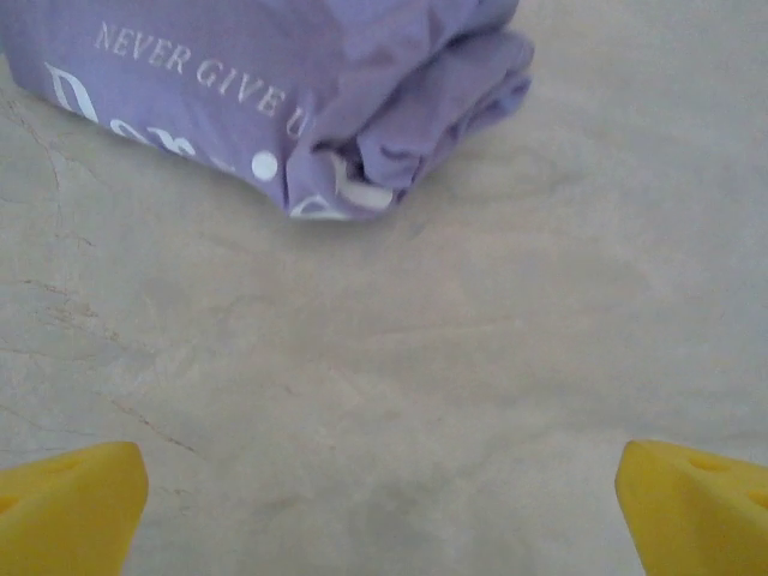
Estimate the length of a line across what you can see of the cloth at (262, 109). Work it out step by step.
Actual size ~ 21.8 cm
Edge pixels: (69, 109), (515, 109)
Size in the image = 515 - 69 = 446 px
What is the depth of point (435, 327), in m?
0.191
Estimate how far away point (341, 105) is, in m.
0.168
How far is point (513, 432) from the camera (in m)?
0.172
